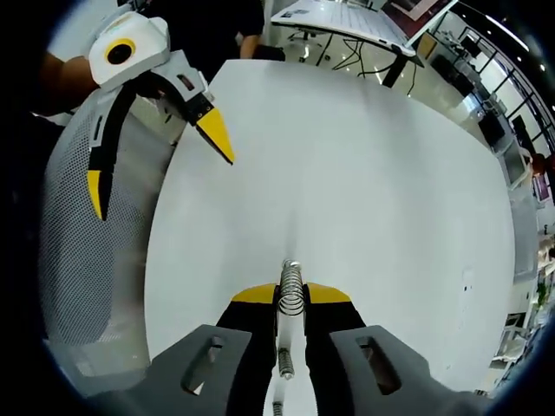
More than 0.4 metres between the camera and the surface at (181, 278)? nope
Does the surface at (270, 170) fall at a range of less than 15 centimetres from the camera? nope
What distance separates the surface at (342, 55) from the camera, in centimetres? about 167.9 centimetres
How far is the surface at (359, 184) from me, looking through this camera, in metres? about 0.254 metres
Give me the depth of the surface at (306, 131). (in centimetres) about 27.5 centimetres
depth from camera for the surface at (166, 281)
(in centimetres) about 19.0 centimetres
